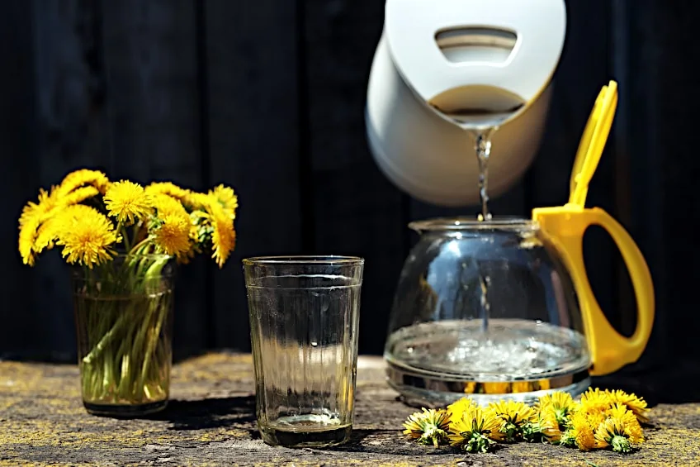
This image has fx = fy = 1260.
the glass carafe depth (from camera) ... 82.9 centimeters
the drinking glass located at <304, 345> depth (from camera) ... 72.5 centimeters
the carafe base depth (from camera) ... 79.4 centimeters
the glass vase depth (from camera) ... 80.0 centimeters
